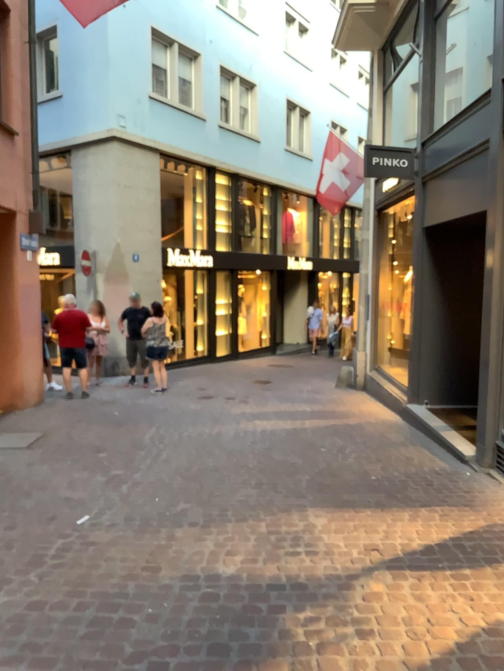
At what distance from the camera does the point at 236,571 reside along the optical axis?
297 centimetres

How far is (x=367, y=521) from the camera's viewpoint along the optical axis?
3.68 metres

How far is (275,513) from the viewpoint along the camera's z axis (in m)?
3.87

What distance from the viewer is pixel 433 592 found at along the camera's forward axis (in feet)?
8.89

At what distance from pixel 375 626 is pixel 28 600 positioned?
1580mm

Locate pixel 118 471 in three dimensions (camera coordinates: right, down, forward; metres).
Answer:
(-1.14, 1.24, 4.88)

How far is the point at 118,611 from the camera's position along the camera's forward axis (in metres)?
2.56

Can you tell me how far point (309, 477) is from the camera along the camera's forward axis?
4762mm

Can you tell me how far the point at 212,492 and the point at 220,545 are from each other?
1.03 metres

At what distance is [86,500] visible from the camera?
4.11m

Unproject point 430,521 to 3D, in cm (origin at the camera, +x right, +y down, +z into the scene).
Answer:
(116, 125, 367)

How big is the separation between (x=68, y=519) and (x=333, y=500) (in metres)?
1.84

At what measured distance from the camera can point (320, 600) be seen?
2.64m

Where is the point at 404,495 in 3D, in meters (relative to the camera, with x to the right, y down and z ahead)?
(1.14, 1.24, 4.22)

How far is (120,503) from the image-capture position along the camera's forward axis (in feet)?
13.4
